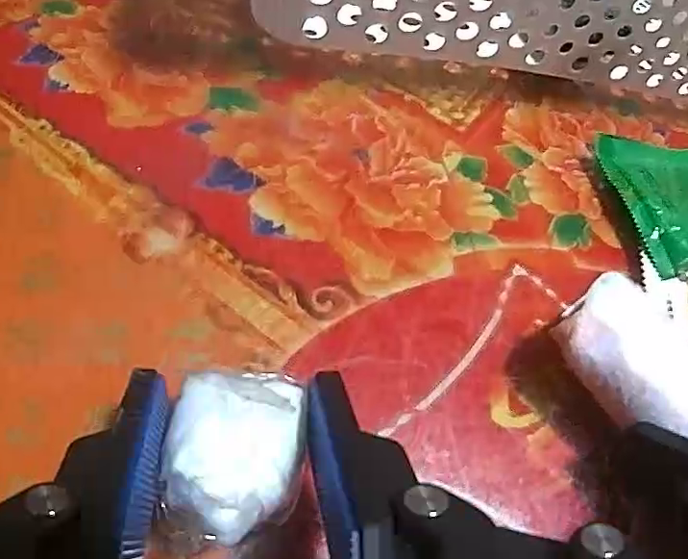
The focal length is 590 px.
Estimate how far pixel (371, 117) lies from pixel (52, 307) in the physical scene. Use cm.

12.9

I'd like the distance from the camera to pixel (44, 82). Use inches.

7.5

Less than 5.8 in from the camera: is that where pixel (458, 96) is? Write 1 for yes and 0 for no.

0

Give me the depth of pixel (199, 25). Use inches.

8.9

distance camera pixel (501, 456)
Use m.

0.147

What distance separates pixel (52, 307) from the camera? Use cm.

14.2

